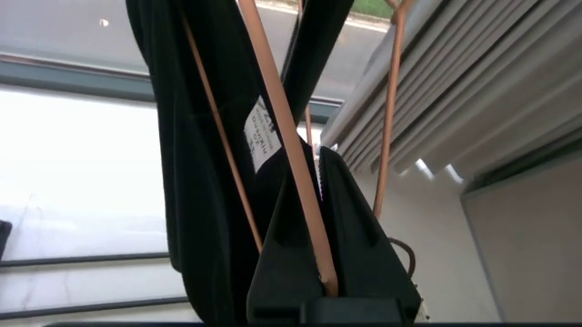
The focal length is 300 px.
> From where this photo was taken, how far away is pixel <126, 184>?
1.26 m
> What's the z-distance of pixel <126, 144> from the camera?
1.33 m
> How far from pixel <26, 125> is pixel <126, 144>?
0.43 m
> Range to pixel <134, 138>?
1.35 m
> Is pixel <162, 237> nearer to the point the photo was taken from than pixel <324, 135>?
yes
